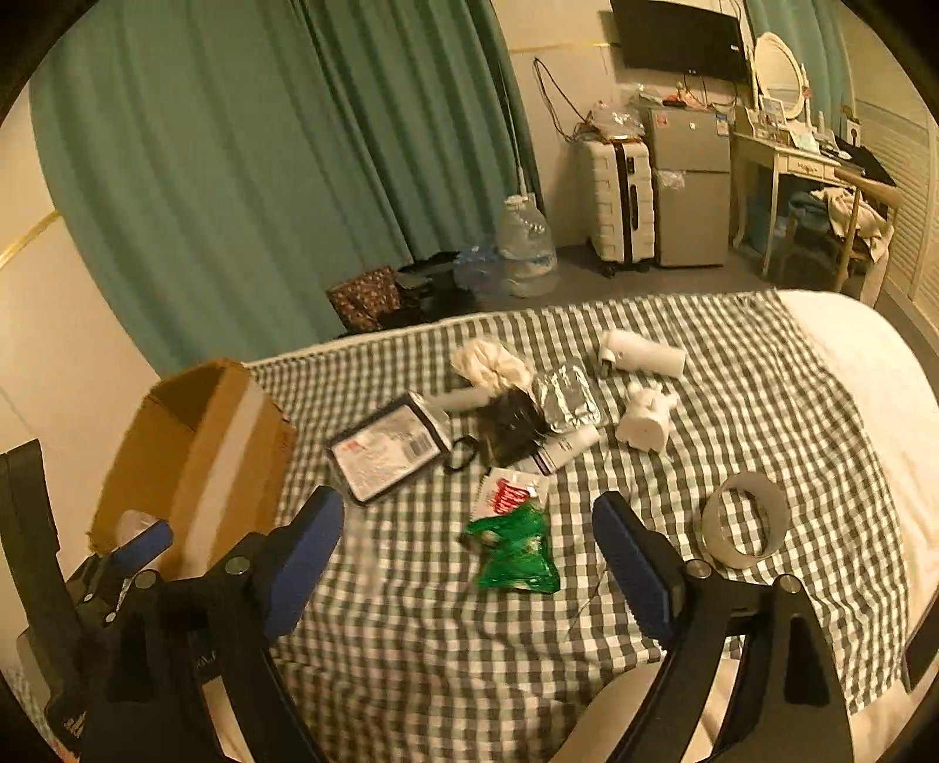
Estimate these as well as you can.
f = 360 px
**Which of the tape roll or the silver pouch near (566,396) could be slid left, as the camera sees it, without getting any closer to the other? Answer in JSON.**
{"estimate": "the silver pouch"}

**If I put my fingers on the left side of the flat labelled pouch near (387,455), from the camera's view, are they between the flat labelled pouch near (387,455) and the silver pouch near (566,396)? Answer in JSON.**
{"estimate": "no"}

**Someone says the tape roll is farther from the camera than the flat labelled pouch near (387,455). Are they right? Answer in JSON.**
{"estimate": "no"}

**Could the gripper sweep through the whole right half of the photo and hit the white figurine? Answer in JSON.**
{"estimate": "yes"}

**With y measured downward from the top of the image, whose center has the lower y number, the tape roll or the silver pouch near (566,396)? Answer in JSON.**
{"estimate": "the silver pouch"}

**Does the tape roll appear somewhere other than right of the photo's centre? Answer in JSON.**
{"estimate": "no"}

